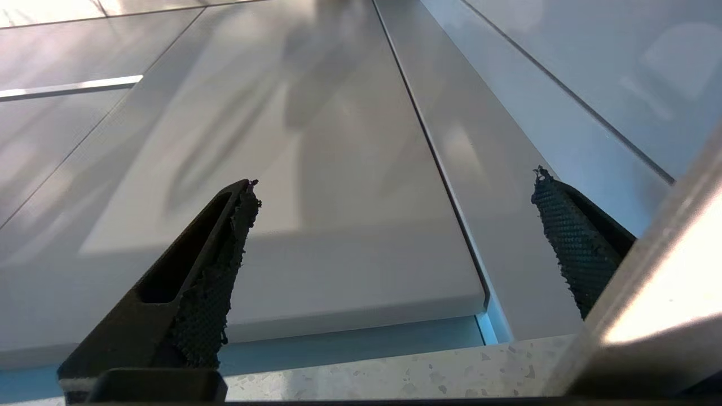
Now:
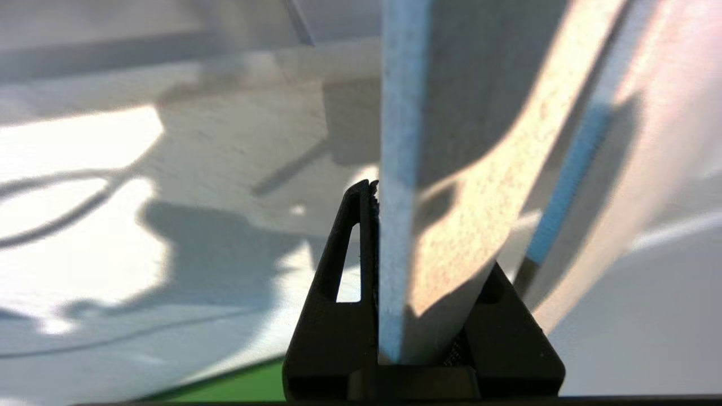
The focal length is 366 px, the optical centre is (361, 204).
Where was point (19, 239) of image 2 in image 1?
out of view
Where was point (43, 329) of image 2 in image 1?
out of view
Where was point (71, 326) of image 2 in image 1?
out of view
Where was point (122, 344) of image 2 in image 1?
out of view
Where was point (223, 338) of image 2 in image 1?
out of view
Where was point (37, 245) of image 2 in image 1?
out of view
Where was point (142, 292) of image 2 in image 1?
out of view
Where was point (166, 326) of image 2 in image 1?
out of view
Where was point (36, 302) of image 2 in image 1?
out of view
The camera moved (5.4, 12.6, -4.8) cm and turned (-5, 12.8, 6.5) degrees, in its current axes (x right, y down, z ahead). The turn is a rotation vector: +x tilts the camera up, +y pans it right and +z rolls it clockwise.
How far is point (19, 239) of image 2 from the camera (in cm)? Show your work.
Match in image 1: out of view, so can't triangulate
Estimated depth ≈ 18.2 cm
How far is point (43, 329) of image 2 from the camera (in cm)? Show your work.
Match in image 1: out of view, so can't triangulate
Estimated depth ≈ 23.2 cm
